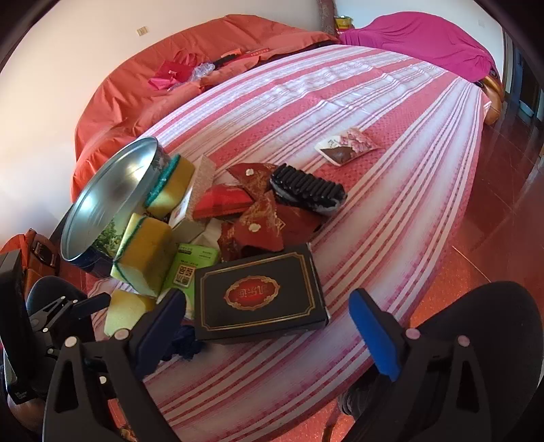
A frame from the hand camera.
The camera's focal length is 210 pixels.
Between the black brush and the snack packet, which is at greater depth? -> the snack packet
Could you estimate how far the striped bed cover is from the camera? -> 11.8 inches
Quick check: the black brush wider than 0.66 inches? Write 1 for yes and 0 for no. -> 1
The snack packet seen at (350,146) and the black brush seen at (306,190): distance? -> 4.4 inches
